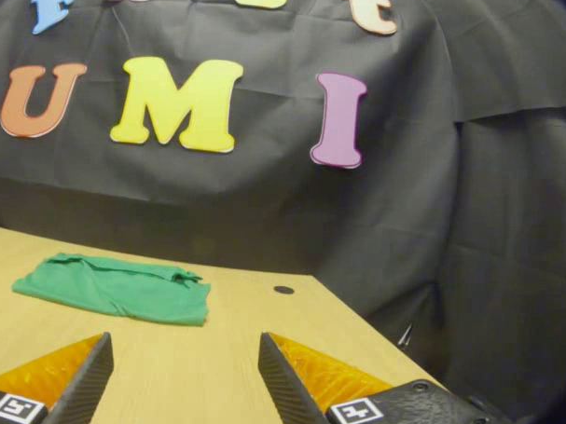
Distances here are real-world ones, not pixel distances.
The direct distance between the spot at pixel column 144, row 118 and the spot at pixel column 414, row 262 works out to 95.3 centimetres.
The spot at pixel column 144, row 118 appears at a camera distance of 75.3 centimetres.
From the camera's viewpoint, the closer of the spot at pixel column 440, row 142 and the spot at pixel column 149, row 80 is the spot at pixel column 149, row 80.
Relative to the camera, the spot at pixel column 310, row 47 is deeper than the spot at pixel column 144, row 372 by 53.8 centimetres.
As the crow flies, the spot at pixel column 149, row 80 to the spot at pixel column 440, row 142 is 95.7 centimetres.
Between the spot at pixel column 45, row 392 and the spot at pixel column 414, row 262, the lens is nearest to the spot at pixel column 45, row 392.
